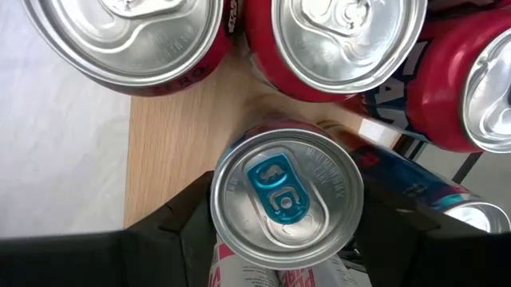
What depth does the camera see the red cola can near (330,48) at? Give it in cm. 9.0 centimeters
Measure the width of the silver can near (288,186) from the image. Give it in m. 0.056 meters
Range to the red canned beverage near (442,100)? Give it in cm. 10.9 centimeters
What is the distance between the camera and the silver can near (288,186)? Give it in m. 0.092 meters
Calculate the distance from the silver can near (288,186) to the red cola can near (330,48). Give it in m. 0.051 meters
